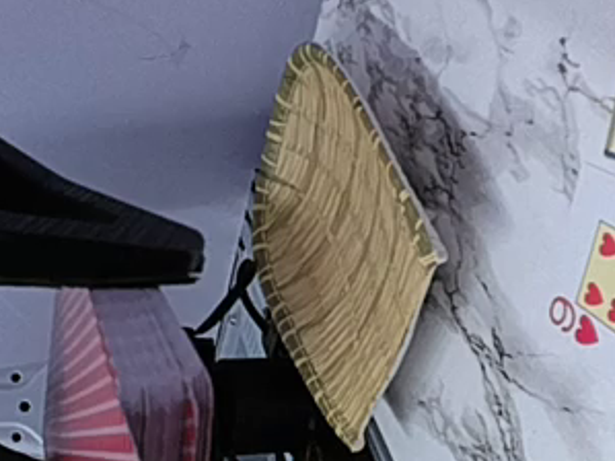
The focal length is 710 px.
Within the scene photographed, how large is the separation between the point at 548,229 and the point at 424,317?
9.7 cm

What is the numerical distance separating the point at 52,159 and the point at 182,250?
473 mm

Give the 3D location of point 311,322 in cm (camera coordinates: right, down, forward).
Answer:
(0.3, 5.4, 41.6)

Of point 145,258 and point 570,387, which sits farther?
point 570,387

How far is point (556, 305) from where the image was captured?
0.836ft

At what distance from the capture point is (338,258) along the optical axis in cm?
42.0

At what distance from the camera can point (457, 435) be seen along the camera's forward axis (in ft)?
1.01

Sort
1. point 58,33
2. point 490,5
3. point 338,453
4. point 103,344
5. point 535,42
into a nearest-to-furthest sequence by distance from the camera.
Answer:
1. point 103,344
2. point 535,42
3. point 490,5
4. point 338,453
5. point 58,33

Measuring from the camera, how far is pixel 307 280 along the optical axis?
437 millimetres

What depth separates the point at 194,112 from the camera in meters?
0.55

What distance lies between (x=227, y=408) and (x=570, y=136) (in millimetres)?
260

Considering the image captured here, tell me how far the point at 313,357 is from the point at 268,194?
0.418ft

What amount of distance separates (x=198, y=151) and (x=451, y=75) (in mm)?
296

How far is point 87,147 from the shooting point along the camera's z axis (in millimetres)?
545

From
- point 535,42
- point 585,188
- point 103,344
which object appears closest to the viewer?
point 103,344

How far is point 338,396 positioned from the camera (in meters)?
0.36

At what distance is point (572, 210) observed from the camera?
248mm

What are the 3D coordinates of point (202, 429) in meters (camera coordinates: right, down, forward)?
(-0.012, 0.024, 0.082)

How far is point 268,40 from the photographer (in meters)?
0.53

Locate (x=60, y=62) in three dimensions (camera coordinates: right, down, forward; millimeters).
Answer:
(-181, -127, 497)

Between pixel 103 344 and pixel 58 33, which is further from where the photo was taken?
pixel 58 33

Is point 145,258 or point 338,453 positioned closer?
point 145,258

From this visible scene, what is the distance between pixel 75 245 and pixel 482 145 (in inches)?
9.13
